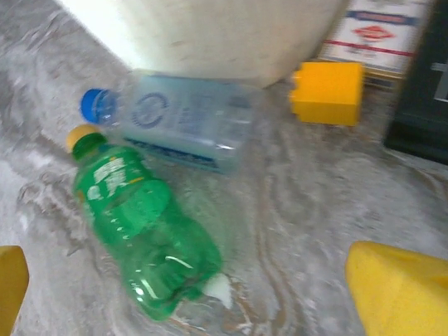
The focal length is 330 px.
- So that the arms' paths don't cross, which object should the left-hand arm in the image handle, the blue-capped bottle at (194, 122) or the yellow cube at (327, 94)?
- the blue-capped bottle
- Rotating the image by a half turn, which half holds the yellow cube at (327, 94), left or right?
- left
